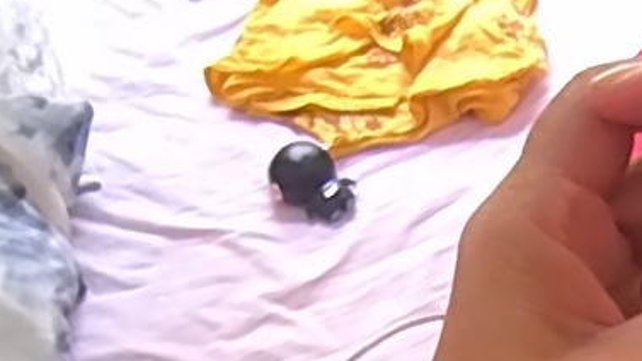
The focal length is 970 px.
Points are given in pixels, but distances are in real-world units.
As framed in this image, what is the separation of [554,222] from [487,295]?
0.020m

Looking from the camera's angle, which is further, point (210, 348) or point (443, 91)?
point (443, 91)

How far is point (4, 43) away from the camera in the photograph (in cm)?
103.4

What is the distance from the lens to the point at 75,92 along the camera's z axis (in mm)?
1132

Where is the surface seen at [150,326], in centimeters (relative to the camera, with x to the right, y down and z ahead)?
(-15.5, 13.5, 92.5)

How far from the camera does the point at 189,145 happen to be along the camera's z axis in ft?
3.538

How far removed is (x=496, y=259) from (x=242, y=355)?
2.388 ft

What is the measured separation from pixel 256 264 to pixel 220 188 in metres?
0.117

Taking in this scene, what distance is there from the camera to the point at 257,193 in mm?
1020

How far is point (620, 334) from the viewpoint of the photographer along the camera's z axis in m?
0.178

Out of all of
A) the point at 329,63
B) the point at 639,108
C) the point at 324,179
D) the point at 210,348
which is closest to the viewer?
the point at 639,108

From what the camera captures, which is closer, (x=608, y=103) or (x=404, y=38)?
(x=608, y=103)

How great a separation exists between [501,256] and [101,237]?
84.9 centimetres

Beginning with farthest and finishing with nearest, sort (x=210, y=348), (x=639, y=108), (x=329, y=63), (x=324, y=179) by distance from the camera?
(x=329, y=63)
(x=324, y=179)
(x=210, y=348)
(x=639, y=108)

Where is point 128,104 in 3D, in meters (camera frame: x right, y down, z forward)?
(-0.211, -0.083, 1.132)

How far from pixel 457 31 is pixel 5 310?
546 mm

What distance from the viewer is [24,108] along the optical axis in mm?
975

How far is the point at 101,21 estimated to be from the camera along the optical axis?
121.9cm

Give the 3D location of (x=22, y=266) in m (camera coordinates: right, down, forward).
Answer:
(-0.260, 0.077, 0.900)

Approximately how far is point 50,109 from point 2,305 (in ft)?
0.706

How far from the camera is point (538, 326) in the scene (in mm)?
184

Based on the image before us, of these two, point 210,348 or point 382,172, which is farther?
point 382,172

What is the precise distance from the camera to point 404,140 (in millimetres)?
1027
